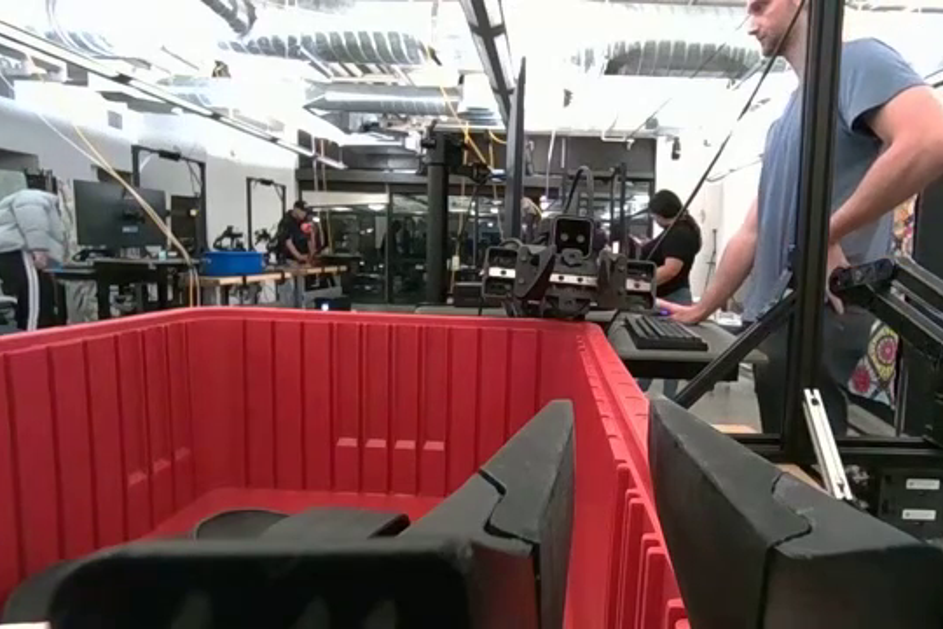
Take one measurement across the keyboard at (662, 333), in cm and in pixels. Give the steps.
Actual size ≈ 15.9 cm
Edge pixels: (629, 333), (694, 333)
Size in the image = 694 - 629 = 65 px
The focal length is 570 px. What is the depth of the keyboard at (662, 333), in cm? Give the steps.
Depth = focal length · actual size / size in the image = 570 · 15.9 / 65 = 139.4 cm
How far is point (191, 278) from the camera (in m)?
4.62
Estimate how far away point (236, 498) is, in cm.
61.3
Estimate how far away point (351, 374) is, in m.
0.63
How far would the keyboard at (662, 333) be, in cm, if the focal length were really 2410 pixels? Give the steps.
Depth = focal length · actual size / size in the image = 2410 · 15.9 / 65 = 589.5 cm
